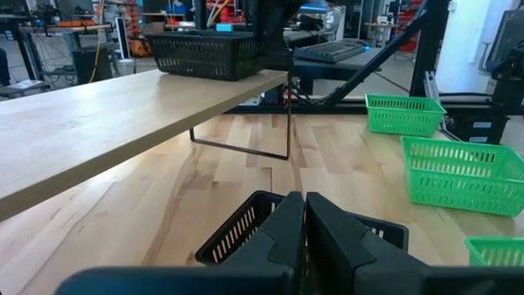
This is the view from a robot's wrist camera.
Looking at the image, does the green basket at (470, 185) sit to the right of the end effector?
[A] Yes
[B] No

A

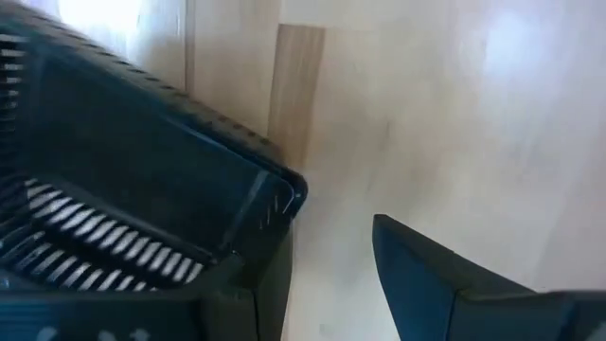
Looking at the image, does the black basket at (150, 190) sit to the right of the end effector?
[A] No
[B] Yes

A

